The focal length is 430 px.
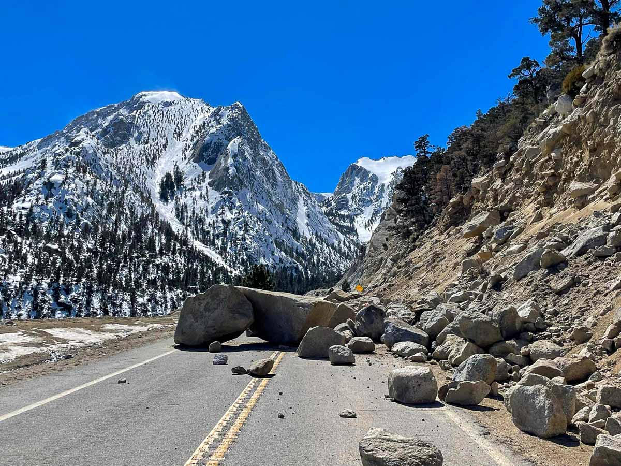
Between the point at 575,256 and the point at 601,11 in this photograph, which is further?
the point at 601,11

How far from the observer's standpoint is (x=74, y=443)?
598 centimetres

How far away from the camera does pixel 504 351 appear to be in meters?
11.5

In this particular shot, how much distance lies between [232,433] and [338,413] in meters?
2.17

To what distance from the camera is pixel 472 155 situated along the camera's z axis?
4131 cm

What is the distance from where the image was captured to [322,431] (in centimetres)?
680

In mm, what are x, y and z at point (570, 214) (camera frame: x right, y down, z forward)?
(11050, -803, 18281)

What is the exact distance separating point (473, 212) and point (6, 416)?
30.8 m

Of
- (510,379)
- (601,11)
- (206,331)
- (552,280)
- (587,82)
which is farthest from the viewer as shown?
(601,11)

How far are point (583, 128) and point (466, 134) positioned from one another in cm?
2625

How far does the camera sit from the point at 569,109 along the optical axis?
23.7 m

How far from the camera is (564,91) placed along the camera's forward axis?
25766 millimetres

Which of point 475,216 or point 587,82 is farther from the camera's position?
point 475,216

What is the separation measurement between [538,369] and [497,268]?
1068 cm

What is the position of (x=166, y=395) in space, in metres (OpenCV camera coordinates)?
(-3.05, 3.46, 9.14)

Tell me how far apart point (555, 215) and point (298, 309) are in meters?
12.6

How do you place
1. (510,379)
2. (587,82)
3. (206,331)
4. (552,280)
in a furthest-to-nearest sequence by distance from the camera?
(587,82), (206,331), (552,280), (510,379)

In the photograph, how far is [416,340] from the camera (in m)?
16.0

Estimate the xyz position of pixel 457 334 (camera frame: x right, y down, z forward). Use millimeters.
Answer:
(4844, 3340, 14203)

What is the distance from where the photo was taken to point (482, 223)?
88.0 ft

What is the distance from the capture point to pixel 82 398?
8.70m

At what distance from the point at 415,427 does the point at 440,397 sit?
7.85 ft

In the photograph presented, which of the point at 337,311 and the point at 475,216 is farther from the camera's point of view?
the point at 475,216
